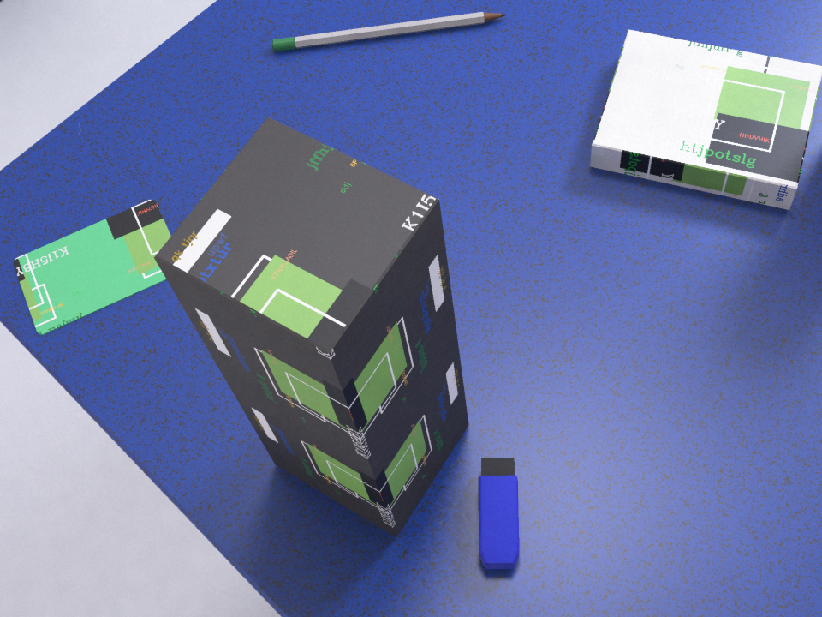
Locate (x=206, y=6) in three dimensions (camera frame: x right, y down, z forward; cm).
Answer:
(-32.4, -47.9, 179.3)

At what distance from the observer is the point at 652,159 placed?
1.979ft

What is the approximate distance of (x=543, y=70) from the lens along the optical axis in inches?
26.06

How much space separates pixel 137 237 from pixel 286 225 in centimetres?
27.5

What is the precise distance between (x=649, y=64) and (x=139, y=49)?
1.293m

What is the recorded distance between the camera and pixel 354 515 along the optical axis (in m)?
0.548

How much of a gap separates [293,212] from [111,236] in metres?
0.282

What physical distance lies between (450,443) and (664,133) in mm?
207

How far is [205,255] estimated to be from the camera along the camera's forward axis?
1.244ft

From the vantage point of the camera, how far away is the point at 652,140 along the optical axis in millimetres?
606

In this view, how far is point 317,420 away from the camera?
0.439 meters

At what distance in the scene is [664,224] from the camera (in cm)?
60.6

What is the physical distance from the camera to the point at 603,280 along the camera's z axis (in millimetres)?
594

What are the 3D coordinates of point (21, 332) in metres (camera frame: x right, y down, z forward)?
(-0.211, 0.013, 0.613)

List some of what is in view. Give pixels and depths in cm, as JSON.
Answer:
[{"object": "pencil", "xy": [384, 31], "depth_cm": 68.0}, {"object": "plug", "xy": [498, 513], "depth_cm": 52.6}]

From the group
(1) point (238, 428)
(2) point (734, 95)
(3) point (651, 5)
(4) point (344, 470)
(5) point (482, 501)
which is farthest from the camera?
(3) point (651, 5)

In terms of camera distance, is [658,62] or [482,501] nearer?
[482,501]

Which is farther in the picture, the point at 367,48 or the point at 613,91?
the point at 367,48
